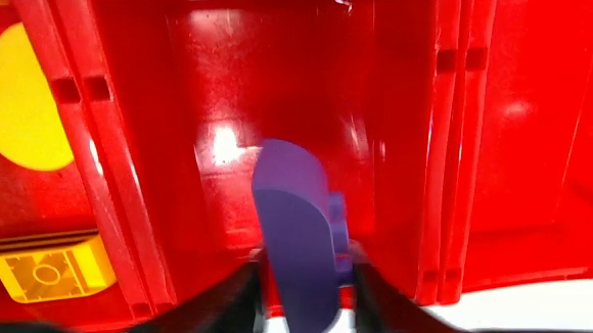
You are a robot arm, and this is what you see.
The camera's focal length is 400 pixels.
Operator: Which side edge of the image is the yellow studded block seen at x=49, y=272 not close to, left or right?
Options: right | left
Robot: right
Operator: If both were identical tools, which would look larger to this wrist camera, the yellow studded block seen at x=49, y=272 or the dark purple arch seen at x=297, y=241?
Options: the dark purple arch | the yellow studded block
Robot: the dark purple arch
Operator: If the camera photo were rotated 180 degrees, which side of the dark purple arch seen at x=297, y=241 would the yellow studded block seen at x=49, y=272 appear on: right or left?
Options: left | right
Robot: right
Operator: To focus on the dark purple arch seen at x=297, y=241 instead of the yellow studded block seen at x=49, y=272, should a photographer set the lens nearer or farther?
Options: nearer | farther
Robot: nearer
